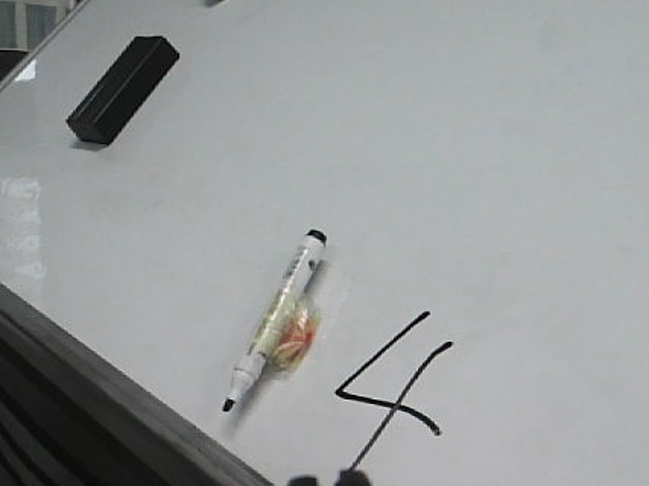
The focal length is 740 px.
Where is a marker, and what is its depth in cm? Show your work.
Location: (306, 260)
Edge pixels: (227, 410), (321, 233)
Size in pixels = √((321 − 227)² + (410 − 233)²) = 200 px
True size ≈ 12.6 cm
Distance = focal length × true size / size in pixels = 740 × 12.6 / 200 = 46.6 cm
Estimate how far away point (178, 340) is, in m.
0.509
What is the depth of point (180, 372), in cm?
49.0
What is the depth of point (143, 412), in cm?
48.2
